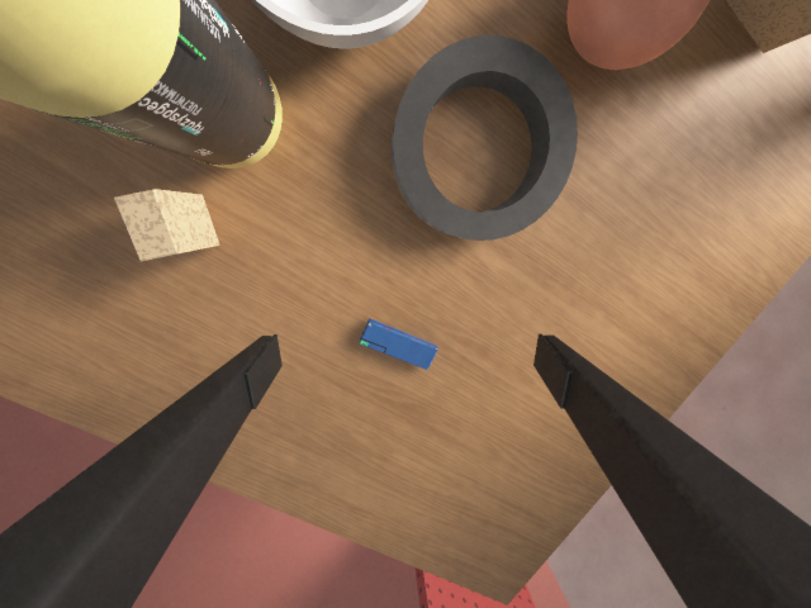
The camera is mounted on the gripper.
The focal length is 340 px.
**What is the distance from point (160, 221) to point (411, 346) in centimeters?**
16.2

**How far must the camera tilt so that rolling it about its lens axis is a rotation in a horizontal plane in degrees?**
16

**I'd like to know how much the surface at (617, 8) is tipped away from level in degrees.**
57

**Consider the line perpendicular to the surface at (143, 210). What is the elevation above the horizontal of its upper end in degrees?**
90

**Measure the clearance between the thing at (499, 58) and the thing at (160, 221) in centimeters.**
12.0

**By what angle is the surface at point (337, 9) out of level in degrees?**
0

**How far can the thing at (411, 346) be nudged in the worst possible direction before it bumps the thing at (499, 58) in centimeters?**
7.5

